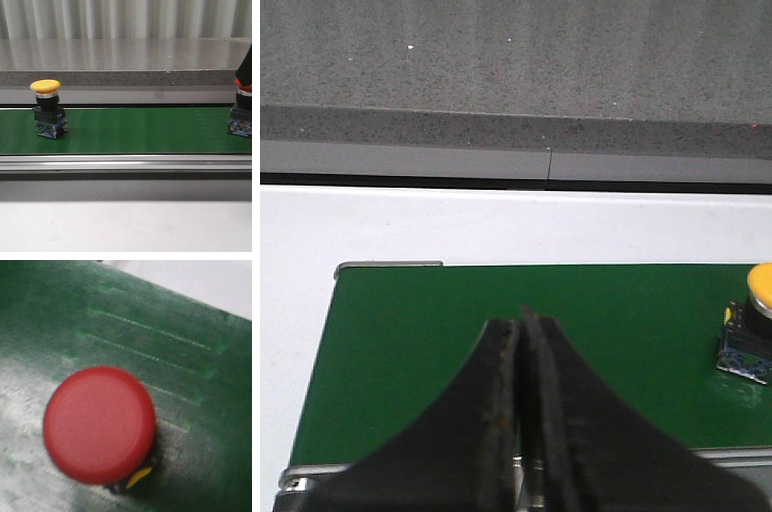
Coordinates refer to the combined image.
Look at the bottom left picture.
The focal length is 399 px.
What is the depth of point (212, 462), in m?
0.197
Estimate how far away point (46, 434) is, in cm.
14.2
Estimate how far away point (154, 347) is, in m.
0.218
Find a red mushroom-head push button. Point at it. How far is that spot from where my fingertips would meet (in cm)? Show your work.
Where the fingertips would meet: at (133, 458), depth ≈ 11.7 cm
Red mushroom-head push button: at (99, 423), depth ≈ 14.0 cm
Ahead = object depth − fingertip depth = 14.0 − 11.7 = 2.3 cm
Right of the fingertips ≈ -1.1 cm
Down from the fingertips ≈ -0.6 cm
Distance = √(ahead² + right² + down²) = √(2.3² + (-1.1)² + (-0.6)²) = 2.6 cm
